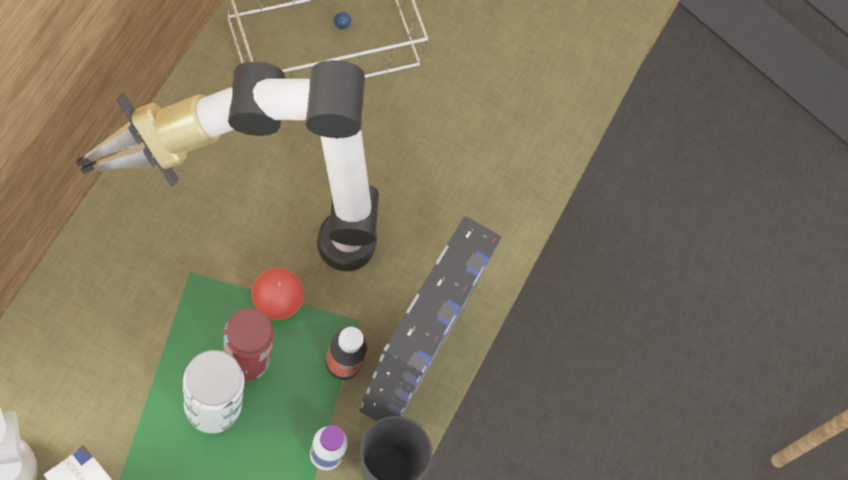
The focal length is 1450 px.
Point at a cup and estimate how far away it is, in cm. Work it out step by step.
Pixel: (395, 450)
Endpoints: (360, 448), (431, 448)
Span in the image = 431 - 360 = 71 px
Actual span ≈ 9.2 cm
Distance from the camera = focal length * actual span / span in the image = 1450 * 9.2 / 71 = 187.9 cm
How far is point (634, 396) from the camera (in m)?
2.998
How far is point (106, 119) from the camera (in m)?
2.434
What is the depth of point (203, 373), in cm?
176.8
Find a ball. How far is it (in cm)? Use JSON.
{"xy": [342, 20], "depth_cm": 211.0}
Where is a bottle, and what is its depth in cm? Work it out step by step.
Pixel: (346, 353)
Endpoints: (329, 347), (363, 359)
Span in the image = sqrt((363 - 329)^2 + (359 - 347)^2) = 36 px
Actual span ≈ 4.6 cm
Distance from the camera = focal length * actual span / span in the image = 1450 * 4.6 / 36 = 185.3 cm
